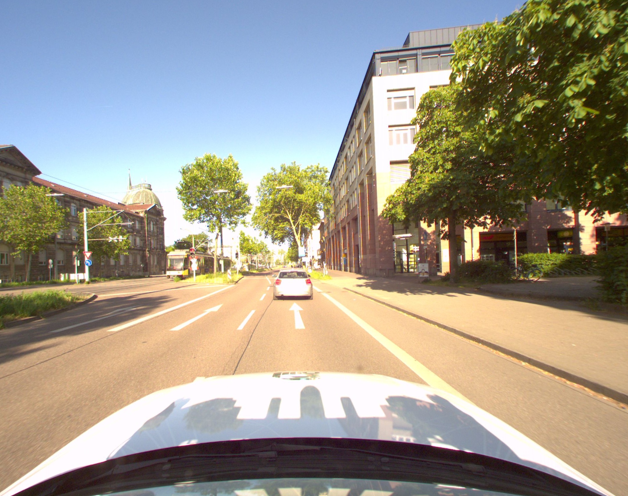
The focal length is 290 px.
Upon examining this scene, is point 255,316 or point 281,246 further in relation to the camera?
point 281,246

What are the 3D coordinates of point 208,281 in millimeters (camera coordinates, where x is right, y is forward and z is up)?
(-9486, 24919, -2947)

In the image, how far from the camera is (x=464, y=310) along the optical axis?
8636 millimetres

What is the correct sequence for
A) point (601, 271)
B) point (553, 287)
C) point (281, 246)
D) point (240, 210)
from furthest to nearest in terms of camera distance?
point (281, 246), point (240, 210), point (553, 287), point (601, 271)

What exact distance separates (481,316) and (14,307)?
13.1 m

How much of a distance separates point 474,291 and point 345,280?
13.8 m

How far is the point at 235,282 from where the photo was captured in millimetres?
24348

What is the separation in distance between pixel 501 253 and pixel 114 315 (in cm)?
3553

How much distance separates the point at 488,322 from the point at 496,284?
8.01 m

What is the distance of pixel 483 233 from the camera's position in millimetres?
29707

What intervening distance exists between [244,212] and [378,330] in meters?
26.0

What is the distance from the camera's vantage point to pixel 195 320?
7971 millimetres

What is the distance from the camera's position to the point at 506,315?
7.54 meters

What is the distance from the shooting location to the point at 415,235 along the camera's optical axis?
32165 mm

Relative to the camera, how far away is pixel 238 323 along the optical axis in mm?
7376

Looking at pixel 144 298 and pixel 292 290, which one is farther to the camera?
pixel 144 298

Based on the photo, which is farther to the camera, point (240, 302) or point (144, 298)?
point (144, 298)

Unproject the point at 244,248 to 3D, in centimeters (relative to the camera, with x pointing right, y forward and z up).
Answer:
(-1420, 5751, -10)

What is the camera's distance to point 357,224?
40.3 m

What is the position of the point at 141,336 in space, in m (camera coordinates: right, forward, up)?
(-3.90, 6.10, -1.96)

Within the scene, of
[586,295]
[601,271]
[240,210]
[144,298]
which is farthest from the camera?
[240,210]

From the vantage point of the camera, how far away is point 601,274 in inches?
317

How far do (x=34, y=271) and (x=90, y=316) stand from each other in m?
47.5
